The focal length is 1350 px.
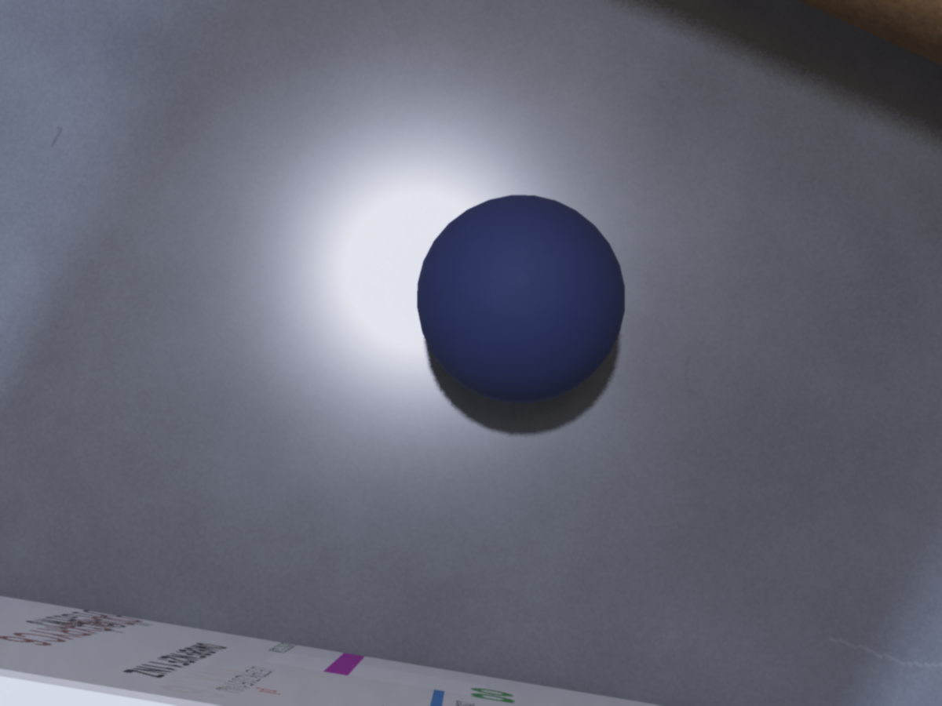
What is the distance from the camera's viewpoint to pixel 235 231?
0.28 meters

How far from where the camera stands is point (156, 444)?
27.6 centimetres

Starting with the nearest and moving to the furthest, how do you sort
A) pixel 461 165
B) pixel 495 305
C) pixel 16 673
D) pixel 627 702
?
pixel 16 673, pixel 495 305, pixel 627 702, pixel 461 165

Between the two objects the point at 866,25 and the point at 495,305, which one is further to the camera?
the point at 866,25

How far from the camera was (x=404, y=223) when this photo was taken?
0.28 meters

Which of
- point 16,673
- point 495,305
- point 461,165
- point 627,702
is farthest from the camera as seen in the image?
point 461,165

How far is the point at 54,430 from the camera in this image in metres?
0.28

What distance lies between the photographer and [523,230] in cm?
24.3

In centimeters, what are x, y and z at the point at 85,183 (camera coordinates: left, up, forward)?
(8.0, 3.5, 28.3)

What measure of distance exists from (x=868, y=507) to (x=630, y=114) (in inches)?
3.72

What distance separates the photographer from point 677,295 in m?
0.28

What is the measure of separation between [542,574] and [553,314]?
0.198ft

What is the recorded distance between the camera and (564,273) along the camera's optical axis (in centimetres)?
24.1

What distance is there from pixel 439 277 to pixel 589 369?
0.03m

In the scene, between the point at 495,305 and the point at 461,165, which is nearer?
the point at 495,305

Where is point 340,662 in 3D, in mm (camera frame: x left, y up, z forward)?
(24, -57, 250)

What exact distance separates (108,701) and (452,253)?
0.344ft

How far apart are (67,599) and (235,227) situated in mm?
83

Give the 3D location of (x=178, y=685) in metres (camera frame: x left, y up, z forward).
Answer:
(0.040, -0.046, 0.186)

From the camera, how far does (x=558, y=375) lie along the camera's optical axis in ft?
0.81

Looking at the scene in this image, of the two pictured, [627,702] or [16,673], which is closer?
[16,673]

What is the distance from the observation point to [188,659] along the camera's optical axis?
0.22m

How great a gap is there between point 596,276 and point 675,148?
0.173ft
